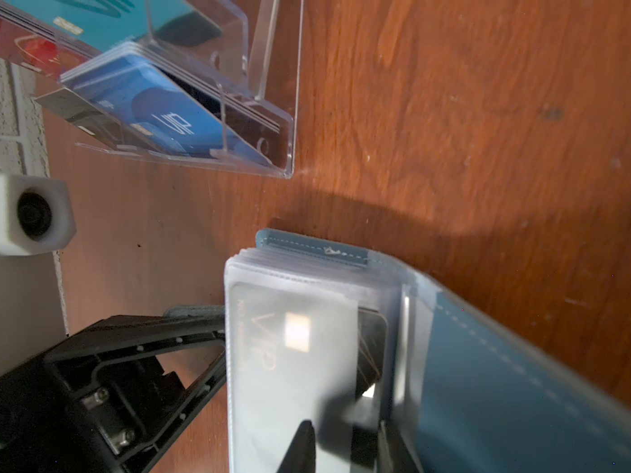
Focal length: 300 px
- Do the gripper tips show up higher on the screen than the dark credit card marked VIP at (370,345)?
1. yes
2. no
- 2. no
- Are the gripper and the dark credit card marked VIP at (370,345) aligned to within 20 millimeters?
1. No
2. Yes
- 1. No
